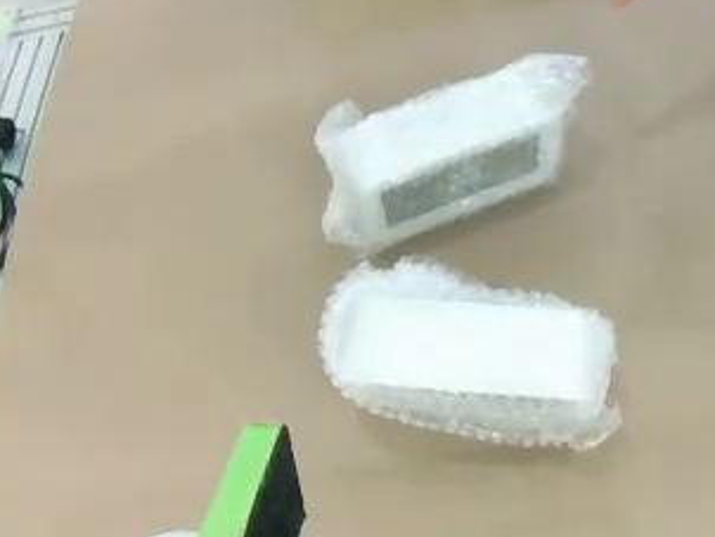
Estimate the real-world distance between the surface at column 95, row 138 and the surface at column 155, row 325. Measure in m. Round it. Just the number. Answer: 0.20
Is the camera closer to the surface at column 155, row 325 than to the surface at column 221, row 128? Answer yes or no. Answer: Yes
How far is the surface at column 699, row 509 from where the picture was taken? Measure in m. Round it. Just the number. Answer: 0.44
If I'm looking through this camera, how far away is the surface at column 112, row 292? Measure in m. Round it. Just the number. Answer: 0.60
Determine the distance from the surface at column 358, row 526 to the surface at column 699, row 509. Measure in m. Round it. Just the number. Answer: 0.19
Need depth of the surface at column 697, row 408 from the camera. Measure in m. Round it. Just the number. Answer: 0.47
